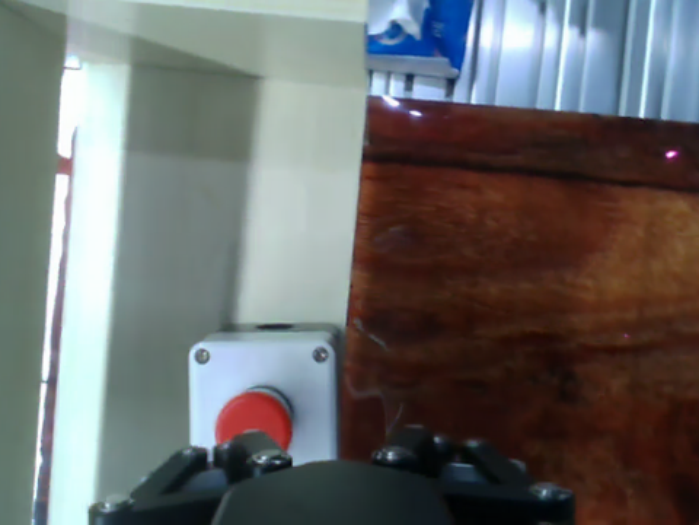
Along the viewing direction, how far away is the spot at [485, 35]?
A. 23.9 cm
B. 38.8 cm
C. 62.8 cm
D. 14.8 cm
C
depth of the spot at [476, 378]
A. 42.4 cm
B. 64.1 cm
B
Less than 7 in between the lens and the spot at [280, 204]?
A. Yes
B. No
B
